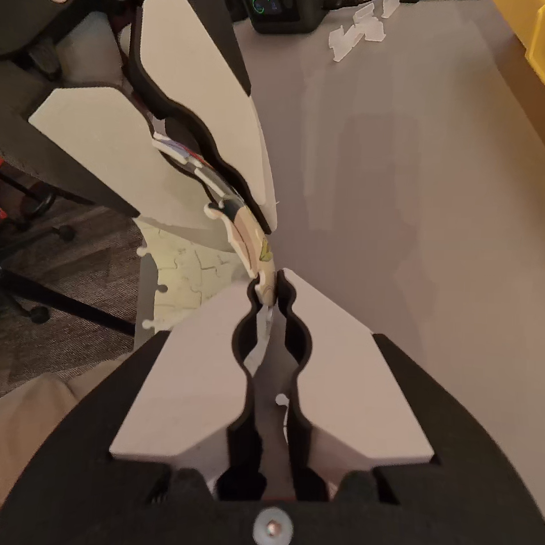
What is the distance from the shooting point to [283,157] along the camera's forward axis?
0.254 metres

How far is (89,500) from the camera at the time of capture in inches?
2.07

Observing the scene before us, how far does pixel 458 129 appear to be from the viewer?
0.677ft

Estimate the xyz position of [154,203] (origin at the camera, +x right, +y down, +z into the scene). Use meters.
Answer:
(-0.043, -0.024, 0.124)

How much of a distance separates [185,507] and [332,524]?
0.023m

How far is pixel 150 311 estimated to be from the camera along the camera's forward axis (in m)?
0.236

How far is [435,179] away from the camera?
0.647 ft

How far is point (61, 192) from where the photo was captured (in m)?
1.704

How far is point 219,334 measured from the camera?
0.093 metres

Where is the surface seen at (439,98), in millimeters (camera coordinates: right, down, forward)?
(106, -109, 222)

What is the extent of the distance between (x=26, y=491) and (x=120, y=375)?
1.10 inches

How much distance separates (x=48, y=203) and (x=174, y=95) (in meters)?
1.912

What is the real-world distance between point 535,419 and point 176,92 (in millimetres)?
187

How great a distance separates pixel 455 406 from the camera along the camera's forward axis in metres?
0.071

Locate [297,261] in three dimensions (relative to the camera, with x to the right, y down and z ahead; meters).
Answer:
(0.015, -0.006, 0.208)

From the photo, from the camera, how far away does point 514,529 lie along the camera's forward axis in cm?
5.0
